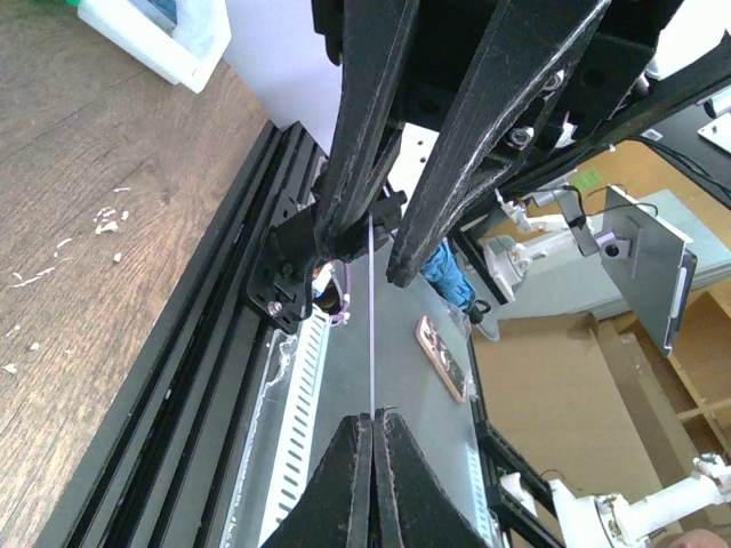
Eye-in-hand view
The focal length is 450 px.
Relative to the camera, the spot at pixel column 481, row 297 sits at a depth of 134.0 centimetres.
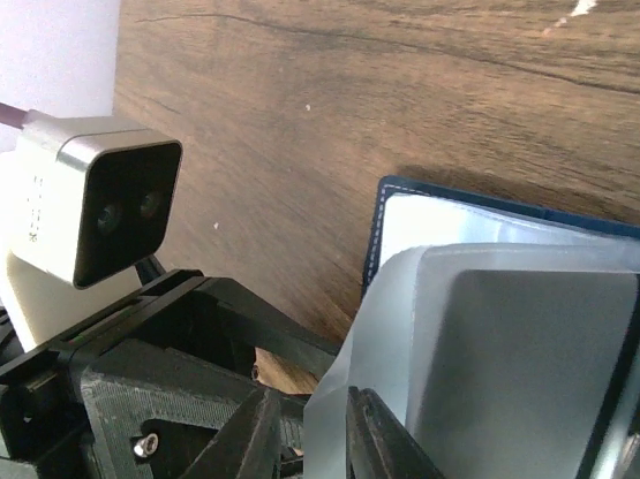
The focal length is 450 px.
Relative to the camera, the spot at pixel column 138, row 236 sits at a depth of 13.7 centimetres.
